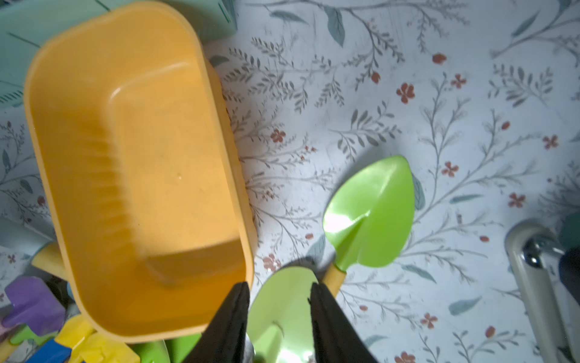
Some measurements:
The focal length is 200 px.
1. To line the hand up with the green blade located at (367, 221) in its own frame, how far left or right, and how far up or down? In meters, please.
right 0.083, then down 0.036
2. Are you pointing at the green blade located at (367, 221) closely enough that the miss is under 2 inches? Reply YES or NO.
NO
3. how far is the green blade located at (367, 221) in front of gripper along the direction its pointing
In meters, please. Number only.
0.098
